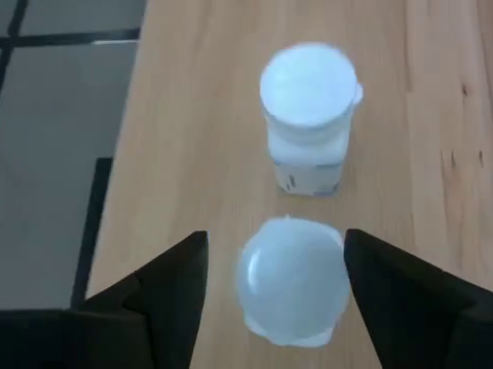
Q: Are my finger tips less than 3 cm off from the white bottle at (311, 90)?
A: No.
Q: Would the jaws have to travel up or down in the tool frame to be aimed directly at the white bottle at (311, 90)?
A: Up.
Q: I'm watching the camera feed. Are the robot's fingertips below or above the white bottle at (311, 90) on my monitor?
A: Below.
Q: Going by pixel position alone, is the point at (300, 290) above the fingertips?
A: No.
